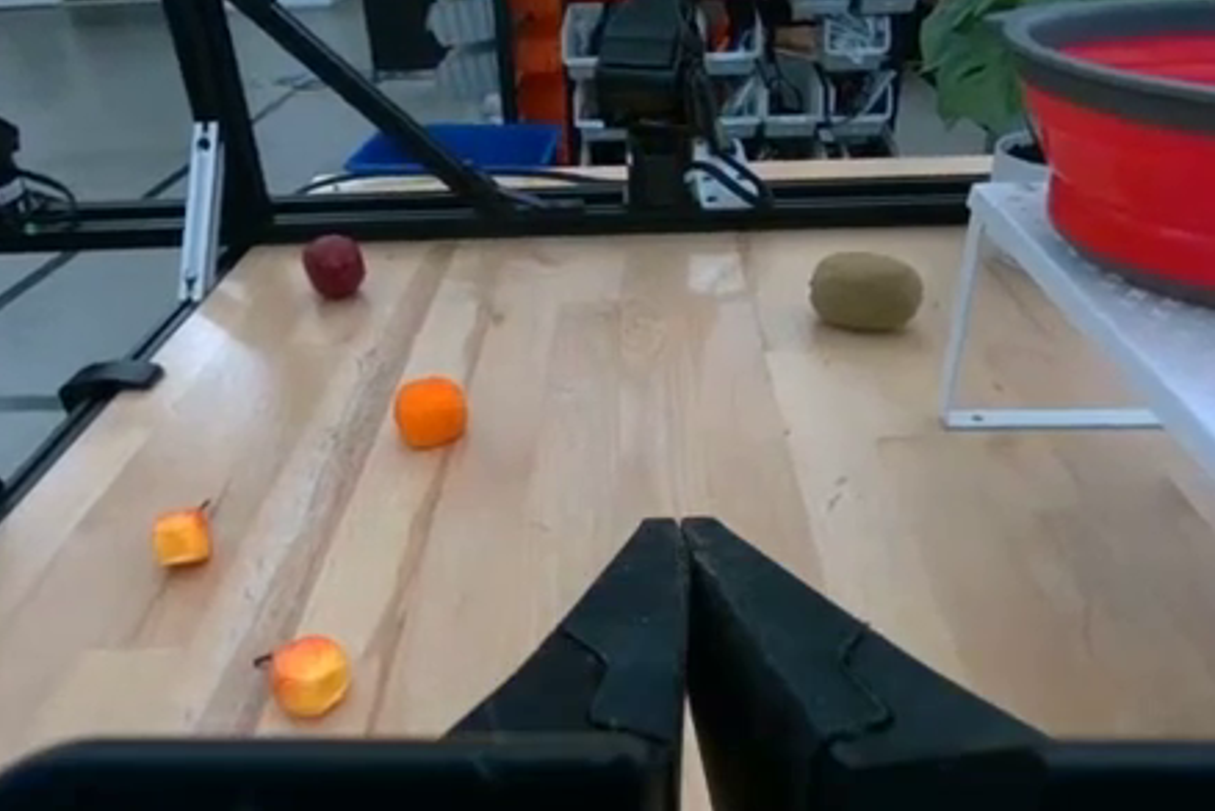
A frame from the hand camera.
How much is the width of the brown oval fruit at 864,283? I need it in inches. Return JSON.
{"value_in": 2.7}
